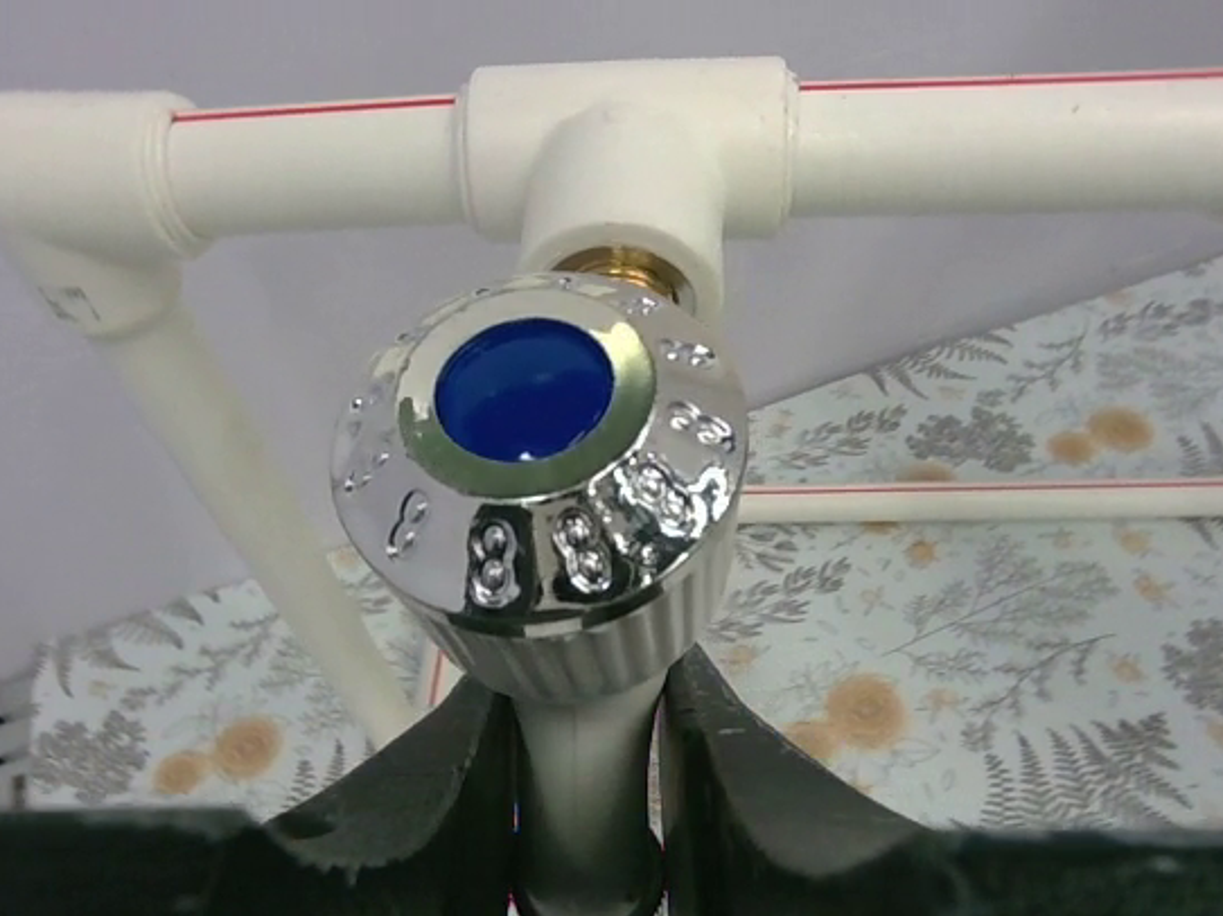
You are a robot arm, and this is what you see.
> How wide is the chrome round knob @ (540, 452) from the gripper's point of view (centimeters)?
Around 4.3 cm, I'd say.
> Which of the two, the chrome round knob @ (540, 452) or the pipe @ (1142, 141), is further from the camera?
The pipe.
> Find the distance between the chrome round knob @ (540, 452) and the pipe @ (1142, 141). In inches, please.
Approximately 5.5 in.
